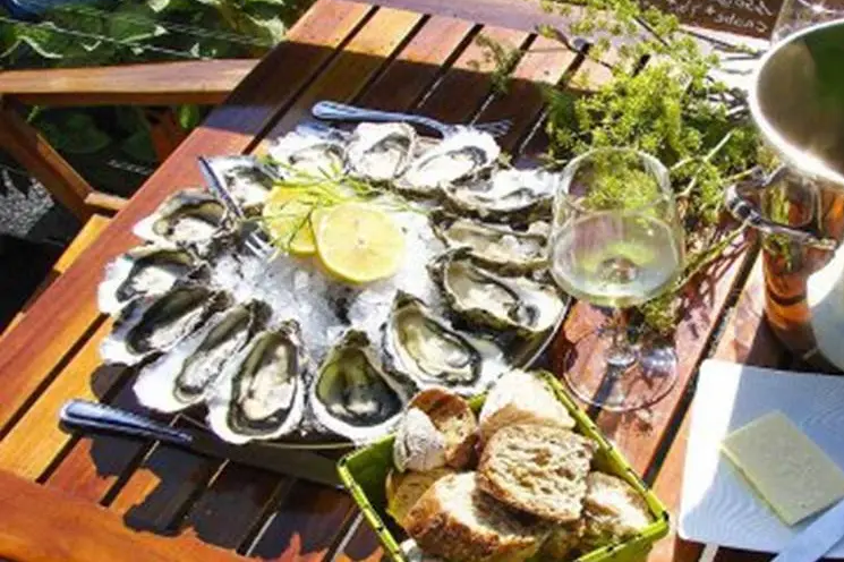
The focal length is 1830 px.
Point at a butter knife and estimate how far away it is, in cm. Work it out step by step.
Pixel: (199, 441)
Endpoints: (60, 409), (341, 480)
Size in pixels = √((341 − 60)² + (480 − 409)²) = 290 px
True size ≈ 19.8 cm
Depth = focal length × true size ÷ size in pixels = 1830 × 19.8 ÷ 290 = 124.9 cm
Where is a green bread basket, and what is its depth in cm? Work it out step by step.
Pixel: (606, 460)
Endpoints: (339, 474), (659, 500)
Size in pixels = √((659 − 339)² + (500 − 474)²) = 321 px
True size ≈ 19.9 cm
Depth = focal length × true size ÷ size in pixels = 1830 × 19.9 ÷ 321 = 113.4 cm
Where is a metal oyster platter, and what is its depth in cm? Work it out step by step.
Pixel: (321, 322)
Endpoints: (101, 346), (546, 241)
Size in pixels = √((546 − 101)² + (346 − 241)²) = 457 px
True size ≈ 32.7 cm
Depth = focal length × true size ÷ size in pixels = 1830 × 32.7 ÷ 457 = 130.9 cm
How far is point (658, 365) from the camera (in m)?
1.320
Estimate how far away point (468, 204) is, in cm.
138.0
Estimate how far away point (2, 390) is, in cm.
130.0
